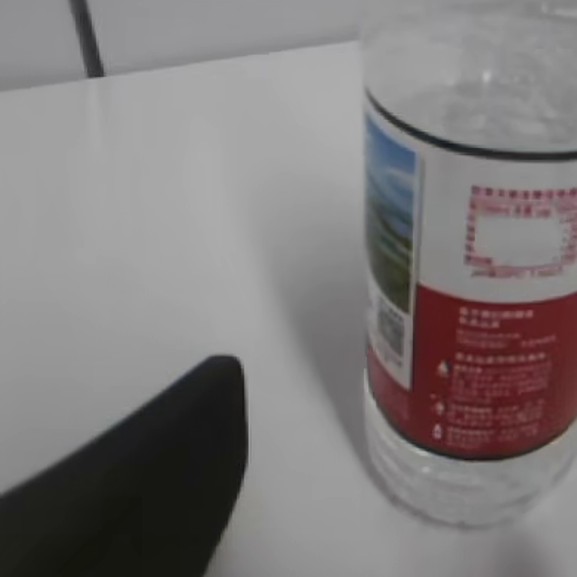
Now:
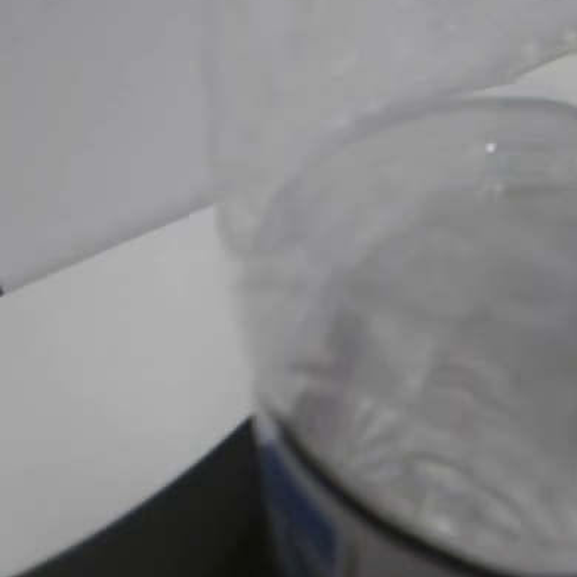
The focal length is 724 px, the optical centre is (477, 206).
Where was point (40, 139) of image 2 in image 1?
out of view
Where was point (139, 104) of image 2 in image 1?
out of view
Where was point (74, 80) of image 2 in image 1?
out of view
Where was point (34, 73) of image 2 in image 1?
out of view
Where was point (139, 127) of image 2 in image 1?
out of view
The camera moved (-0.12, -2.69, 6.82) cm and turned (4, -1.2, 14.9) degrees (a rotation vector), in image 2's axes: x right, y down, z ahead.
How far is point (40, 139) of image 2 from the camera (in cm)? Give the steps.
Same point in image 1: out of view, so can't triangulate
Depth ≈ 36.6 cm
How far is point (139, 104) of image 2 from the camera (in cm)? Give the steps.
Same point in image 1: out of view, so can't triangulate
Depth ≈ 38.4 cm
